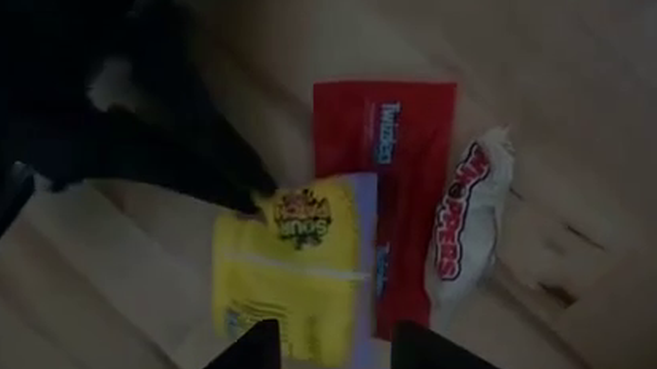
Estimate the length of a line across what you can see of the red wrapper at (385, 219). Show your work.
Actual span: about 10.8 cm
Opposite edges: (385, 81), (385, 337)
Apparent span = 337 - 81 = 256 px
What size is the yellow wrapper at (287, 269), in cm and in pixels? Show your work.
Actual span: about 6.9 cm
Opposite edges: (215, 269), (371, 269)
Apparent span = 371 - 215 = 156 px
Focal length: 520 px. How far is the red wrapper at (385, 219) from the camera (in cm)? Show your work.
Distance = focal length * actual span / apparent span = 520 * 10.8 / 256 = 21.9 cm
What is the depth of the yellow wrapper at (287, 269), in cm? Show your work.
Distance = focal length * actual span / apparent span = 520 * 6.9 / 156 = 23.0 cm
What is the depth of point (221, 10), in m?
0.211
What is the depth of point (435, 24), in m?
0.193
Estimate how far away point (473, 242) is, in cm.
19.3
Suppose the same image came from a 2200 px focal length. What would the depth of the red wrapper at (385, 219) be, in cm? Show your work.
Distance = focal length * actual span / apparent span = 2200 * 10.8 / 256 = 92.8 cm
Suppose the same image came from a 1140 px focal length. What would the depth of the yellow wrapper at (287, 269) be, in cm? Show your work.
Distance = focal length * actual span / apparent span = 1140 * 6.9 / 156 = 50.4 cm
